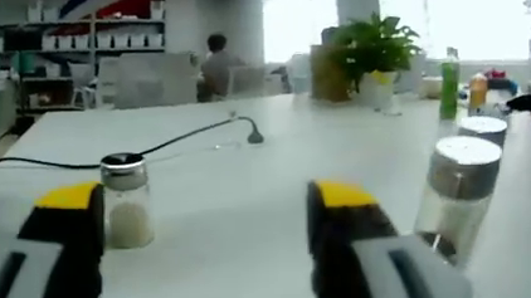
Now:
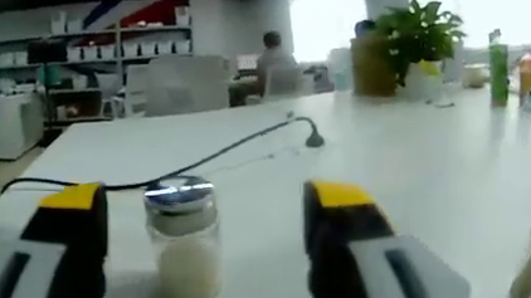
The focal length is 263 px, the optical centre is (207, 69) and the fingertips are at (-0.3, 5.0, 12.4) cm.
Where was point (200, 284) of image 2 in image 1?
[137, 231]
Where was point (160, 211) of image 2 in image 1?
[110, 173]
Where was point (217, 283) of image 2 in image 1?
[149, 232]
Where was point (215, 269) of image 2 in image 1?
[146, 218]
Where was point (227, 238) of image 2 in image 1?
[163, 207]
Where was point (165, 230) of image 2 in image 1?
[113, 186]
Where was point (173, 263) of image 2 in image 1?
[119, 213]
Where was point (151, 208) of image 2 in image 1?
[109, 171]
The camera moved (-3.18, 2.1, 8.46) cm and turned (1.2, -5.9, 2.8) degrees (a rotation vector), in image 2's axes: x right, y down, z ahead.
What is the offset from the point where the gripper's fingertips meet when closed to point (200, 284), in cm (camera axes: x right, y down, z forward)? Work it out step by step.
In image 1: (137, 231)
Lens distortion: too large to triangulate
Depth: about 13.0 cm
Right of the camera: about -0.5 cm
Down from the camera: about 14.2 cm
Offset = (right, down, depth) - fingertips = (-0.5, 14.2, 13.0) - (-0.3, 5.0, 12.4) = (-0.2, 9.2, 0.6) cm
Is that point where the fingertips would close? no
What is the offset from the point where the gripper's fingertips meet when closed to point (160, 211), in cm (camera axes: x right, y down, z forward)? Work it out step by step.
In image 1: (110, 173)
Lens distortion: noticeable, but triangulation still works here
Corrected for the turn = (110, 173) rotated by (-1.2, 5.9, -2.8) degrees = (144, 180)
Disparity in y = 180 - 211 = -31 px
Pixels from centre = 180 - 69 = 111 px
Depth = (focal length * move down - pixels from centre * move ahead) / disparity = (263 * 2.1 - 111 * 8.46) / (-31) = (552.3 - 939.06) / (-31) = -386.76 / (-31) = 12.5 cm
Right of the camera: about -2.6 cm
Down from the camera: about 7.7 cm
Offset = (right, down, depth) - fingertips = (-2.6, 7.7, 12.5) - (-0.3, 5.0, 12.4) = (-2.3, 2.7, 0.1) cm
Is that point where the fingertips would close? no
